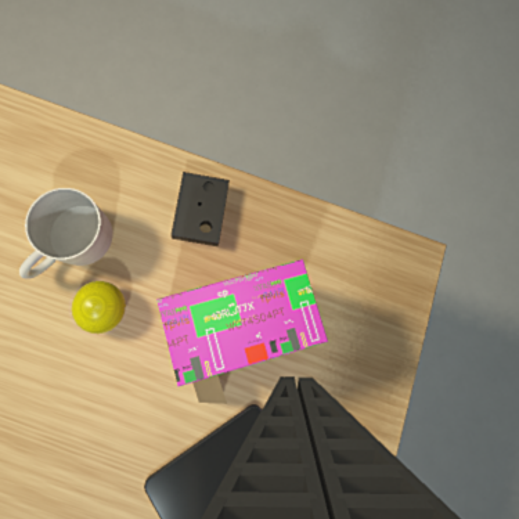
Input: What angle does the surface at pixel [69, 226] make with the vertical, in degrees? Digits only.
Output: 90
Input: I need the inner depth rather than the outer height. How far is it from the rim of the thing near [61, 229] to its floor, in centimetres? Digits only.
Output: 7
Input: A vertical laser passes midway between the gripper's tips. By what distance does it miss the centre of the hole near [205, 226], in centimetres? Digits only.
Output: 11
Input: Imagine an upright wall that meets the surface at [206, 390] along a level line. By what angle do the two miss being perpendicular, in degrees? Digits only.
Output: 62
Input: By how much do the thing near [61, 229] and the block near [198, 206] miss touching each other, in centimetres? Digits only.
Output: 7
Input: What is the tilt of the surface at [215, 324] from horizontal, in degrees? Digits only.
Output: 0
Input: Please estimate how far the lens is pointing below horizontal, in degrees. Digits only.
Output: 79
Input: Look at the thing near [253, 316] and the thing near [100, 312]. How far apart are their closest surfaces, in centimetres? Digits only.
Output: 5
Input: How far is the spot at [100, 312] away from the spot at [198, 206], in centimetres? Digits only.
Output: 16
